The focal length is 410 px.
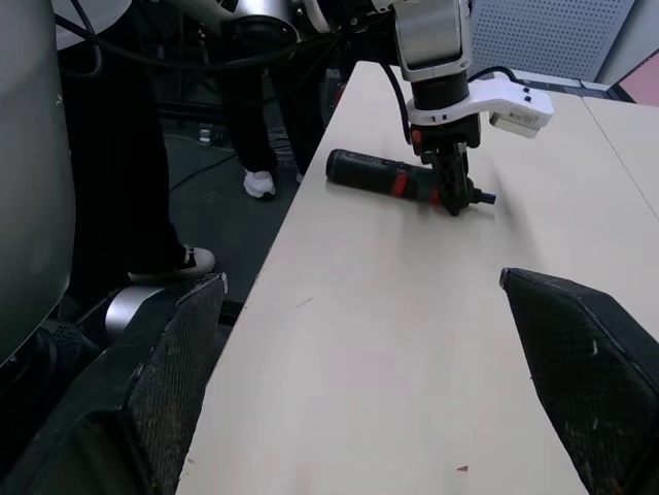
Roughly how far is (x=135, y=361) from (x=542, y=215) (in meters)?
0.449

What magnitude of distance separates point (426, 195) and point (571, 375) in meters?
0.358

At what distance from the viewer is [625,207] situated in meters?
0.451

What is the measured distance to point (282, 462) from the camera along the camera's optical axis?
0.237 metres

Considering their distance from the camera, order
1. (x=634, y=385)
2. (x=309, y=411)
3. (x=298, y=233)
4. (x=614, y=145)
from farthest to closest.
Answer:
(x=614, y=145)
(x=298, y=233)
(x=309, y=411)
(x=634, y=385)

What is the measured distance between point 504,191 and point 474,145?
0.328 feet

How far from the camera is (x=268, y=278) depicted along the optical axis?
337 mm

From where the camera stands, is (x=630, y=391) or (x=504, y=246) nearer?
(x=630, y=391)

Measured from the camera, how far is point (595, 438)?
6.9 centimetres

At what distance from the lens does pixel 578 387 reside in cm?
7.3

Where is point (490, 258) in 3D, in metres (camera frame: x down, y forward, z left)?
(0.008, 0.373, -0.154)

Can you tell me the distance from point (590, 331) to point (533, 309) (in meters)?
0.018

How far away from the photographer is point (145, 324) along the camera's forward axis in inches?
2.75

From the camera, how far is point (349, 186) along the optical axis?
43.0cm

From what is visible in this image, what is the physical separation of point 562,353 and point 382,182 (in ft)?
1.165

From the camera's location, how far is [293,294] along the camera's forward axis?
0.327 meters

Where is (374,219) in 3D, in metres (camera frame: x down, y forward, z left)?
(-0.029, 0.399, -0.050)

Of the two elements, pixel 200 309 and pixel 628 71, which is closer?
pixel 200 309

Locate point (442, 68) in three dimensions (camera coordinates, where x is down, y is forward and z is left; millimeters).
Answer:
(-149, 332, -98)

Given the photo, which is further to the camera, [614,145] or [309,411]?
[614,145]

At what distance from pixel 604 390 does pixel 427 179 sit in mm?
368

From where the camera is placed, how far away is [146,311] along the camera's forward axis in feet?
0.239

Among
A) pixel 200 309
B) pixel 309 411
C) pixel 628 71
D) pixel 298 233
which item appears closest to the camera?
pixel 200 309
